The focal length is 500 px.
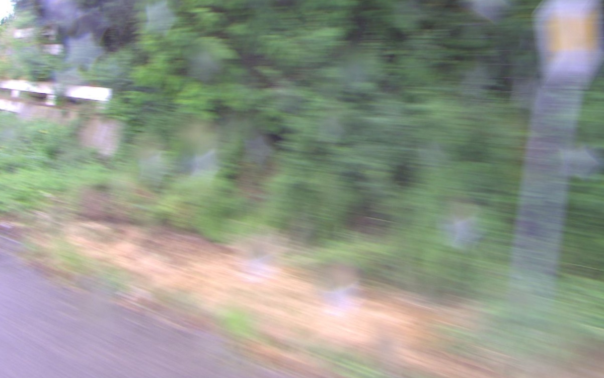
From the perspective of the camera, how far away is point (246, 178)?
757 centimetres

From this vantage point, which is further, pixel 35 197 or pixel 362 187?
pixel 35 197

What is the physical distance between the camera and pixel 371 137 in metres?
6.42

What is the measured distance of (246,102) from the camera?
24.0ft

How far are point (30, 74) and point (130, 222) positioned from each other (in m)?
7.96

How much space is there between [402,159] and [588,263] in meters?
2.12

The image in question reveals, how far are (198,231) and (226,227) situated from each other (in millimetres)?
364

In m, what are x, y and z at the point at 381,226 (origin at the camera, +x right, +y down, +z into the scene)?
(0.99, 0.45, 6.19)

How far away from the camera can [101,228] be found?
661 cm

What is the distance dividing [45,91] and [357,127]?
365 inches

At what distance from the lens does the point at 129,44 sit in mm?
12321

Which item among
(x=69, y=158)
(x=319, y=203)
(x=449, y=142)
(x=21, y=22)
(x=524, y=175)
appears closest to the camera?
(x=449, y=142)

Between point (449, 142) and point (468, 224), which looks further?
point (449, 142)

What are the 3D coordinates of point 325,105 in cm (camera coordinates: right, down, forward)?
(31, -103, 635)

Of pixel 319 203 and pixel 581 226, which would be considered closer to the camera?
pixel 581 226

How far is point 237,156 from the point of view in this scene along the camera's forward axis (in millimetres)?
7637

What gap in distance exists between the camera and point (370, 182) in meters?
5.81

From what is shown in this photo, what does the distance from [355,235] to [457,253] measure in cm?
166

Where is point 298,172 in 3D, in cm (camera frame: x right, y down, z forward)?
(-4, -20, 613)

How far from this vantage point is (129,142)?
9251 mm

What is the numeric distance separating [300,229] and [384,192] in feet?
4.32

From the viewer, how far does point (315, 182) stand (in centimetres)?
611

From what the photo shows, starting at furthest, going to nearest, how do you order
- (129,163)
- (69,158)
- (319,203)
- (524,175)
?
1. (69,158)
2. (129,163)
3. (524,175)
4. (319,203)
